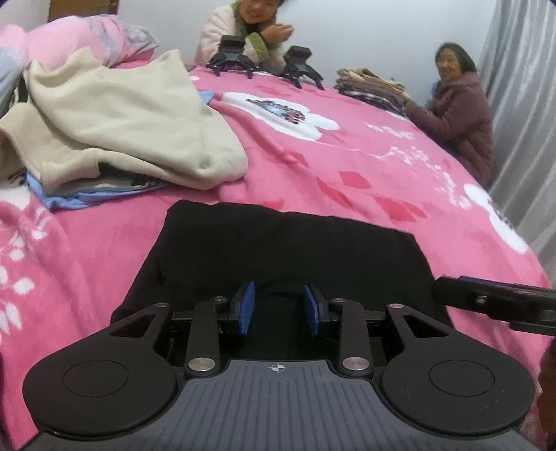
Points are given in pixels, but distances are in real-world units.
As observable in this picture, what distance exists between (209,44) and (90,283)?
3.289 ft

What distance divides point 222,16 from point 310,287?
44.33 inches

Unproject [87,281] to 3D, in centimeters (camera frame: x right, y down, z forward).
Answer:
(-11.9, 3.3, 12.7)

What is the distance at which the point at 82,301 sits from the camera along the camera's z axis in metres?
0.114

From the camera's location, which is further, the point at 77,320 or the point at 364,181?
the point at 364,181

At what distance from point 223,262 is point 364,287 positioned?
9.6 centimetres

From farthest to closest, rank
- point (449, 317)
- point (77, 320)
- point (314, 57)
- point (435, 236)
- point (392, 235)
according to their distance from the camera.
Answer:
point (314, 57)
point (435, 236)
point (392, 235)
point (449, 317)
point (77, 320)

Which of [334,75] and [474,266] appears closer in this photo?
[474,266]

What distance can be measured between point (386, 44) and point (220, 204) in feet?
5.710

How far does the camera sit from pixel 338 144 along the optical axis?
39.9cm

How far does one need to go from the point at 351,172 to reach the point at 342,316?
0.275m

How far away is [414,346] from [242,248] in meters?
0.118

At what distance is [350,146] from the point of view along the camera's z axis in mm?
404

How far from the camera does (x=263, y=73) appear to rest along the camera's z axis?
85.1 centimetres

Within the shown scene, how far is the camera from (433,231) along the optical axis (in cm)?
26.6

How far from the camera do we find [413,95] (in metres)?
1.442

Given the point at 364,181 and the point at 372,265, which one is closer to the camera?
the point at 372,265

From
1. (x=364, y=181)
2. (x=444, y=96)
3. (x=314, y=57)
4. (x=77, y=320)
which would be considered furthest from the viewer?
(x=314, y=57)

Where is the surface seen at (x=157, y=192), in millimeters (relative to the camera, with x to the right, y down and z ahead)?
(-103, -30, 203)

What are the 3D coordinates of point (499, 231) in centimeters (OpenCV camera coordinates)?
(36.2, 0.7, 31.3)

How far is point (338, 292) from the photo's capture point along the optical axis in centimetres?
16.1

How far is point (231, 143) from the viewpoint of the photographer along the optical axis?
275mm

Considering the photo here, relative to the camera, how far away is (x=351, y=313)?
0.089 meters
